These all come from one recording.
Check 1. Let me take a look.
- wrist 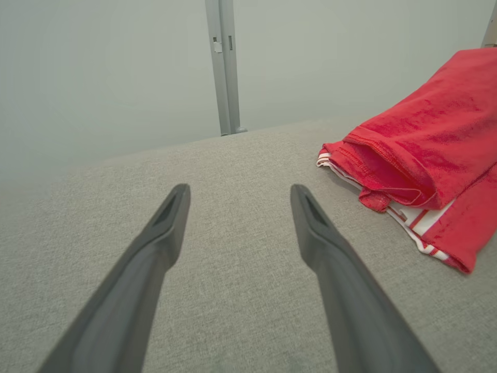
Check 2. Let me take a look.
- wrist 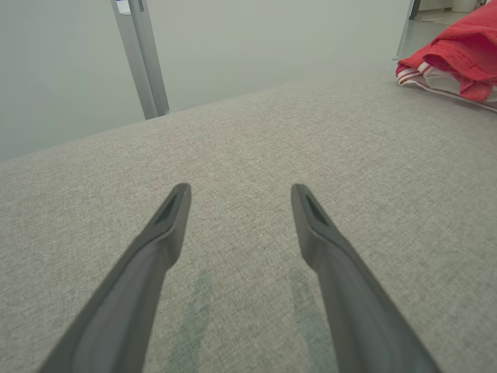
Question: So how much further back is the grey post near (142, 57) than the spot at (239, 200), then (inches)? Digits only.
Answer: 14.8

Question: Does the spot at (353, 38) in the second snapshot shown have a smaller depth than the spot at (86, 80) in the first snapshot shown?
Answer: No.

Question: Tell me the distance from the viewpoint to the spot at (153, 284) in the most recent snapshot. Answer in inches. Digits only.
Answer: 2.8

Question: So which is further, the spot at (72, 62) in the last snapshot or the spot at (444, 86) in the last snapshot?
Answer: spot at (72, 62) in the last snapshot

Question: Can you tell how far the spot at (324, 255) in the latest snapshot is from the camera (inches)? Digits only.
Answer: 3.3

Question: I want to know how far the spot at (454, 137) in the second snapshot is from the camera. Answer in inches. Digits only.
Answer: 9.4

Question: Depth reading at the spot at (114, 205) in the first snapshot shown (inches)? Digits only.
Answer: 11.2

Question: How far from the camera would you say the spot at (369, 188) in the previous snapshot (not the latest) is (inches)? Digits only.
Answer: 10.5

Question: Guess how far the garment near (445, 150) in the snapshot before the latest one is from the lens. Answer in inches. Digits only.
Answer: 9.4

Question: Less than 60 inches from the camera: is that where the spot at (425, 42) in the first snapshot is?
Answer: Yes.

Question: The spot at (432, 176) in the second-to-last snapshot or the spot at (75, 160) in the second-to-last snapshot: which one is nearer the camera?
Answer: spot at (432, 176) in the second-to-last snapshot

